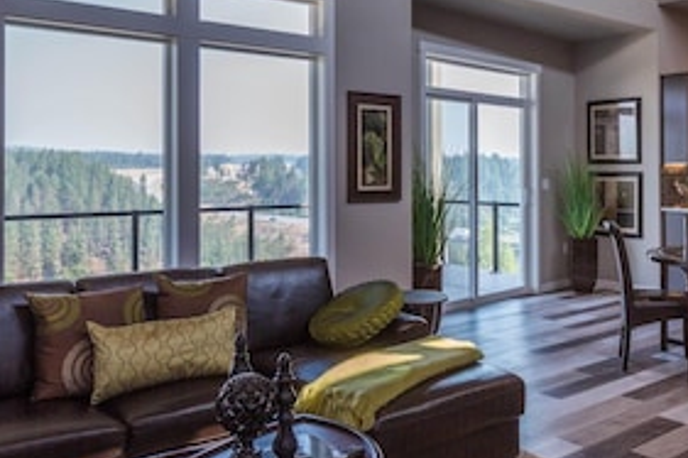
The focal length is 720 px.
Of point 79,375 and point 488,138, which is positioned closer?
point 79,375

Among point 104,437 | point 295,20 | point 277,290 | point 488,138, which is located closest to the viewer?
point 104,437

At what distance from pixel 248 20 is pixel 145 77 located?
2.54 ft

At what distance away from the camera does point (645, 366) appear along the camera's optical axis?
194 inches

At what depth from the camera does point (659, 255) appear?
193 inches

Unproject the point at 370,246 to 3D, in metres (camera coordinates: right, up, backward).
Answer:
(0.23, -0.12, -5.49)

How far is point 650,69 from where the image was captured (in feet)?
24.6

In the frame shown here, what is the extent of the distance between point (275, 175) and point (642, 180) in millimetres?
4536

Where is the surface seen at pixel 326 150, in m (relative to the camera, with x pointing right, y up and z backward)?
(-0.10, 0.57, -5.22)

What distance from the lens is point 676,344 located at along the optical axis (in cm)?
540

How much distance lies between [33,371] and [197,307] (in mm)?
730

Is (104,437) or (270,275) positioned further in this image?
(270,275)

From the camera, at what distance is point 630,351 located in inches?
209

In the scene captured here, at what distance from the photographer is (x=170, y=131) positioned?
4.76 meters

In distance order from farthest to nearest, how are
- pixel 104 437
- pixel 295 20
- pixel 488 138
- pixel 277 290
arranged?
pixel 488 138 > pixel 295 20 > pixel 277 290 > pixel 104 437

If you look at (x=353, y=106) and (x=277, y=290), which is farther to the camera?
(x=353, y=106)

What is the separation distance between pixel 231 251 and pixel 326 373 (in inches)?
71.6

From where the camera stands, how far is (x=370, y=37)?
536 centimetres

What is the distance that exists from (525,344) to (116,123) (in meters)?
3.40

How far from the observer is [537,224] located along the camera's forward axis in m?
7.95

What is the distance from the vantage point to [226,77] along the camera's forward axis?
16.2 feet

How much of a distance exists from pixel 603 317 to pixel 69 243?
15.0ft

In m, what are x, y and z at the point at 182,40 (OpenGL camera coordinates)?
(-0.98, 1.19, -4.67)
